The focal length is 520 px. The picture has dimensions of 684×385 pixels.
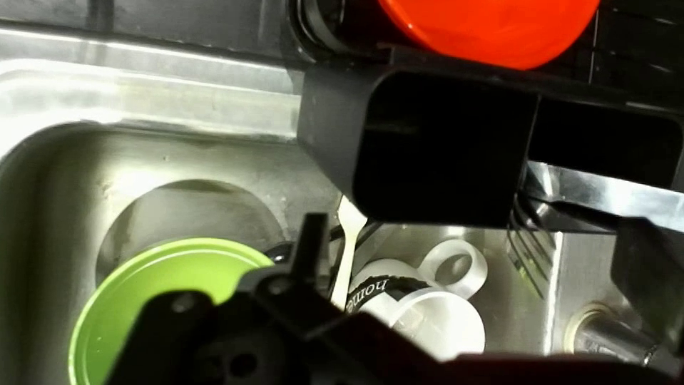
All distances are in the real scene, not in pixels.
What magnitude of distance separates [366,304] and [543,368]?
333 millimetres

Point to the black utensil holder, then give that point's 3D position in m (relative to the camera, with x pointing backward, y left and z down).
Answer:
[448,141], at (-0.255, -0.053, -0.025)

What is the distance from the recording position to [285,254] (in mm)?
458

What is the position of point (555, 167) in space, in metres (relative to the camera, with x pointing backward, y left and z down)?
(-0.243, -0.102, -0.012)

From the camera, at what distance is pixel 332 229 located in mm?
471

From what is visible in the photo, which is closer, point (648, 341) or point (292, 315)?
point (292, 315)

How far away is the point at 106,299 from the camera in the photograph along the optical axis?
13.35 inches

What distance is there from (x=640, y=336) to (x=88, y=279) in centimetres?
41.9

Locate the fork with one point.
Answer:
(530, 242)

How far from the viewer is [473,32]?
0.913 ft

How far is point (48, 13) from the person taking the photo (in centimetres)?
26.9

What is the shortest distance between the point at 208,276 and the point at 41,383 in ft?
0.450

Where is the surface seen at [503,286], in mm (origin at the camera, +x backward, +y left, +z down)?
(-433, -136, 79)

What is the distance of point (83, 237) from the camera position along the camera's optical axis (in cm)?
39.7

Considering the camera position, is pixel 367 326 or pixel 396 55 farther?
pixel 396 55

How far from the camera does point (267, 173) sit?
1.464 ft

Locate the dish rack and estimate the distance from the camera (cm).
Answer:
(676,13), 35.1 cm

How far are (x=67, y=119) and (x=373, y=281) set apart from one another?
0.866ft

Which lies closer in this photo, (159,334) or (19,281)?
(159,334)

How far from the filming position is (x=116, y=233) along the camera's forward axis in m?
0.410

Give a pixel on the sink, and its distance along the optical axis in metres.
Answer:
[191,80], 0.287 metres
